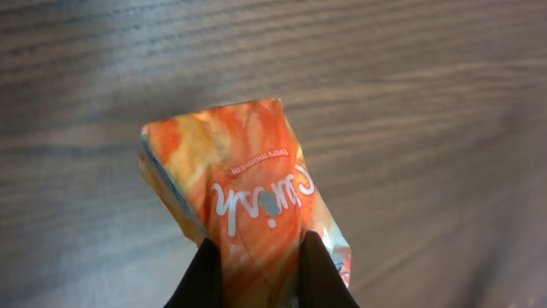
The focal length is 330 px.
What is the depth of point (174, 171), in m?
0.088
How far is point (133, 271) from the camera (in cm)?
18.5
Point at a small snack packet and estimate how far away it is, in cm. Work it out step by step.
Pixel: (226, 174)
Endpoints: (186, 236), (311, 177)
Size in the image = √((311 − 186)² + (236 − 177)²) = 138 px
Real size ≈ 4.0 cm
Distance from the camera = focal length × real size ÷ size in the image = 330 × 4.0 ÷ 138 = 9.6 cm
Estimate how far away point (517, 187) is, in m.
0.365
